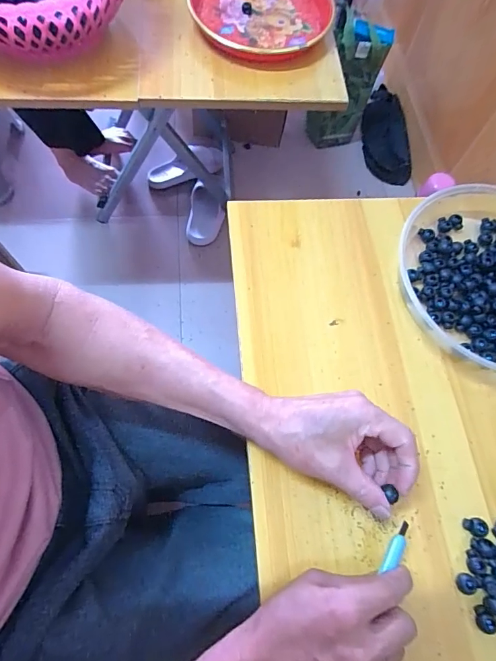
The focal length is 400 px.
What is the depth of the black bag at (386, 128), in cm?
119.6
